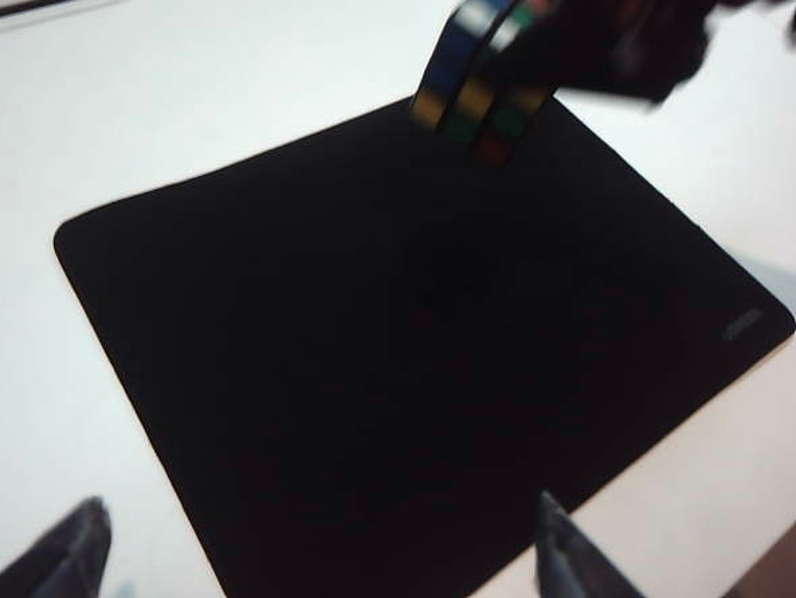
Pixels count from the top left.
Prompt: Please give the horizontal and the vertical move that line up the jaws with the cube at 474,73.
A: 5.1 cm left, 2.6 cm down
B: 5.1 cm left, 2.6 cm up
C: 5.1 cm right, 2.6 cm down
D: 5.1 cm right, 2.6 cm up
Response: D

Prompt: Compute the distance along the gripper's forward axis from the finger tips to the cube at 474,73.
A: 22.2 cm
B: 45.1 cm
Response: A

